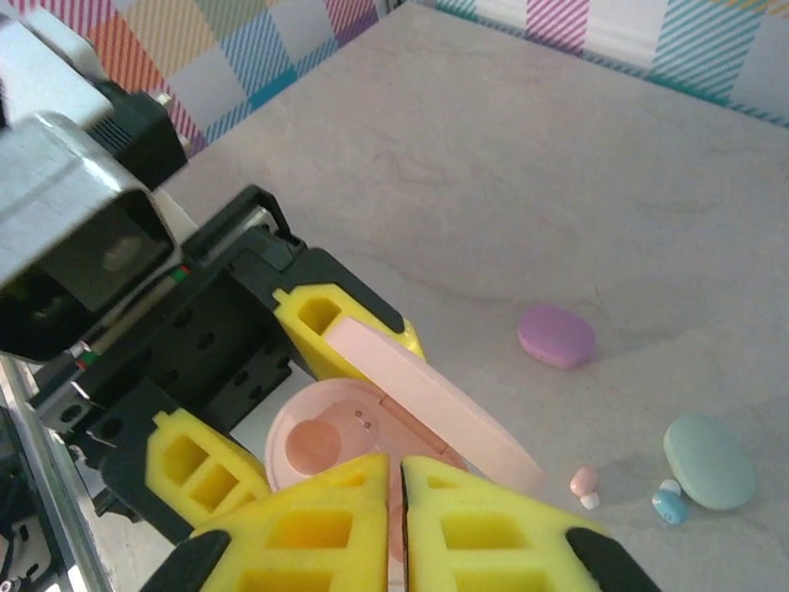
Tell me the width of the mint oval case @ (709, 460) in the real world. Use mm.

45 mm, roughly.

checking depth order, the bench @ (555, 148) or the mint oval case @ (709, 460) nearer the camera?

Going with the mint oval case.

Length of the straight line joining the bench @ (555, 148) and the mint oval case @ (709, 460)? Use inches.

Roughly 13.0 in.

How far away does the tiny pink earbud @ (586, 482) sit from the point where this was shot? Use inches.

13.0 in or so.

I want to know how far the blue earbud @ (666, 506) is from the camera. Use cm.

I'd estimate 31.1 cm.

